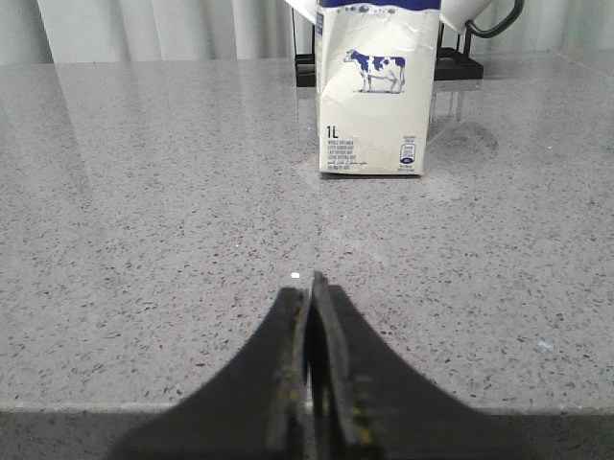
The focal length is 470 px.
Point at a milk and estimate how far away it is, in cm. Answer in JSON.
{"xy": [376, 45], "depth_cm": 29.1}
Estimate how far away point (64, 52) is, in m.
0.738
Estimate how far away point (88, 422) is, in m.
0.174
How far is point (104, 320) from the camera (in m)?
0.213
